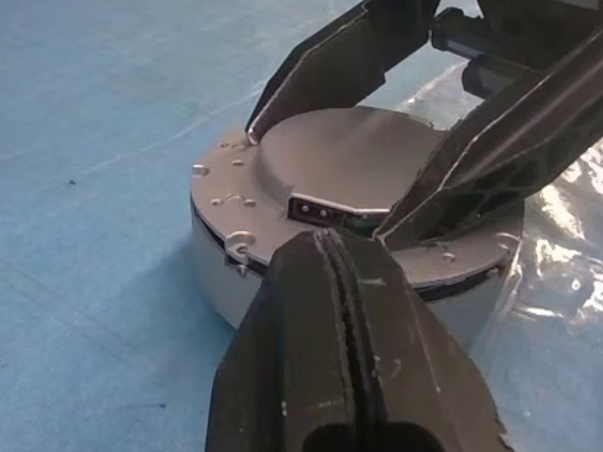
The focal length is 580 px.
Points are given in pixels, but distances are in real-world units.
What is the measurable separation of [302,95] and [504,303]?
91 mm

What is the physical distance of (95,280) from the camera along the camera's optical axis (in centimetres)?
17.2

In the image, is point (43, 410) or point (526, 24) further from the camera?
point (526, 24)

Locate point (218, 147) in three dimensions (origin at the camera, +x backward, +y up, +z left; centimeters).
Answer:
(-16.6, 2.3, 2.4)

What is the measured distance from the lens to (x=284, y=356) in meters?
0.07

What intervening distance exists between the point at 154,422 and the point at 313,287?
8.3 cm

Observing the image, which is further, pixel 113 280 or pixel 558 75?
pixel 113 280

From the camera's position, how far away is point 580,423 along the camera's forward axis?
155 mm

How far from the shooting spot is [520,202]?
5.64 inches

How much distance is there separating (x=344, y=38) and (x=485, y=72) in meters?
0.04

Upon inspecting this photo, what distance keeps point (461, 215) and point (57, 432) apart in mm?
107

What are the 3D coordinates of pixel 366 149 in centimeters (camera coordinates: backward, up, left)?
(-15.4, 2.0, -1.7)

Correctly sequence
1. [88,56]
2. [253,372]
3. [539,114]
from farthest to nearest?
[88,56]
[539,114]
[253,372]

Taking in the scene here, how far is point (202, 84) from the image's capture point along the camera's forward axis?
27.7 cm

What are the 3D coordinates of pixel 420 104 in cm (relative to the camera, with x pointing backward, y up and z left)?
(-29.1, 6.1, -5.9)

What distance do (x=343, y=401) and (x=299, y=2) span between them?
365 mm

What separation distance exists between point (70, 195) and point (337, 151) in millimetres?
105

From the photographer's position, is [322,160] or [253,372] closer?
[253,372]

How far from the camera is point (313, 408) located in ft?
0.20

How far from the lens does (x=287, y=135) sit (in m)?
0.16

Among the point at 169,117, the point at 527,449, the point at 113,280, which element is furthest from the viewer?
the point at 169,117

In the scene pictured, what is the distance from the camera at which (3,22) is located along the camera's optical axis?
1.023ft

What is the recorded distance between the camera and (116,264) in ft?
0.58
